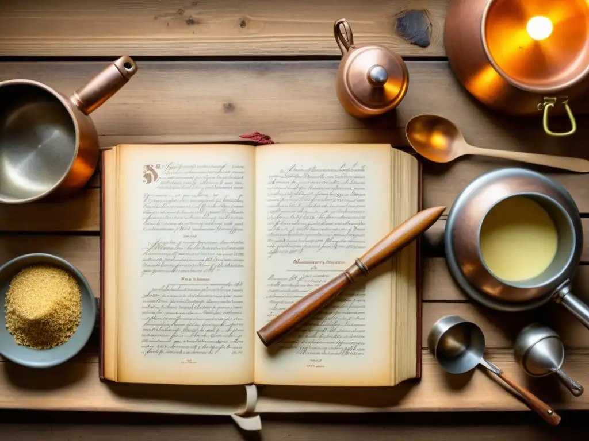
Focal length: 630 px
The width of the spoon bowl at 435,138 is 4.4 cm.
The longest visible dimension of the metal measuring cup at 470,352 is 15.9 cm.
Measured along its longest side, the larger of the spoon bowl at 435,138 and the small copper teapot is the small copper teapot.
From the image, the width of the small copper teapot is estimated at 6.7 cm.
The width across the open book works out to 31.7 cm.
